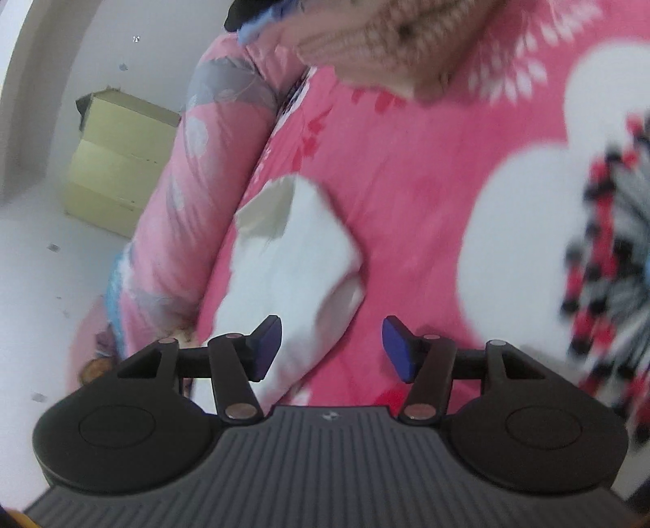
Of the surface at (404,121) and the surface at (85,215), the camera is closer to the surface at (404,121).
From where the picture was taken, the surface at (551,314) is about 0.10 m away.
The image puts the surface at (144,183) at a depth of 1.99 m.
Seen from the camera, the surface at (131,77) lies at a depth of 1.80 m.
The distance of the surface at (131,77) from the surface at (144,183) is about 0.97 m.
